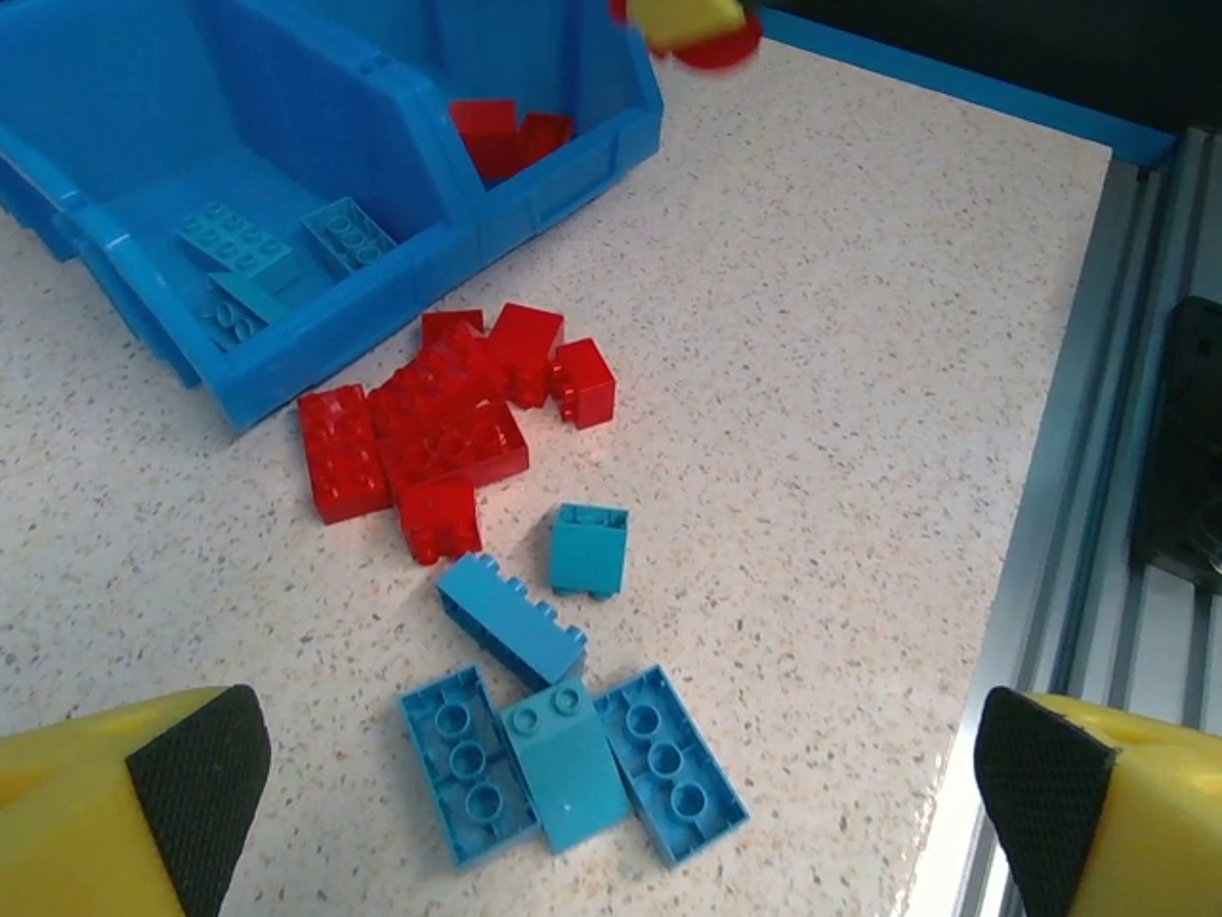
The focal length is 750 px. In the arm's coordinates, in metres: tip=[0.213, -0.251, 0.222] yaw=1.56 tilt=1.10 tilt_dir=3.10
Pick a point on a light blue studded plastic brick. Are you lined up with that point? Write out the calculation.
Light blue studded plastic brick: pixel (554, 730)
Where the gripper would land if lowered vertically: (587, 898)
Gap right in the image ≈ -0.014 m
Gap up in the image ≈ 0.048 m
Image right, in the arm's axes = (cos(yaw), sin(yaw)) = (cos(1.56), sin(1.56)) = (0.011, 1.000)
Image up, in the arm's axes = (-sin(yaw), cos(yaw)) = (-1.000, 0.011)
Move = gap right × image right + gap up × image up = -0.014 × (0.011, 1.000) + 0.048 × (-1.000, 0.011) = (-0.048, -0.013) m
Goal = tip + move = (0.213, -0.251) + (-0.048, -0.013) = (0.165, -0.264) m
Distance to move = √((-0.048)² + (-0.013)²) = 0.050 m
Lined up (within 0.02 m)? 0.050 ≥ 0.02, so no
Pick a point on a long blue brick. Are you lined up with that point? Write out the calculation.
Long blue brick: pixel (520, 631)
Where the gripper would land if lowered vertically: (587, 898)
Gap right in the image ≈ -0.029 m
Gap up in the image ≈ 0.087 m
Image right, in the arm's axes = (cos(yaw), sin(yaw)) = (cos(1.56), sin(1.56)) = (0.011, 1.000)
Image up, in the arm's axes = (-sin(yaw), cos(yaw)) = (-1.000, 0.011)
Move = gap right × image right + gap up × image up = -0.029 × (0.011, 1.000) + 0.087 × (-1.000, 0.011) = (-0.087, -0.028) m
Goal = tip + move = (0.213, -0.251) + (-0.087, -0.028) = (0.126, -0.279) m
Distance to move = √((-0.087)² + (-0.028)²) = 0.091 m
Lined up (within 0.02 m)? 0.091 ≥ 0.02, so no
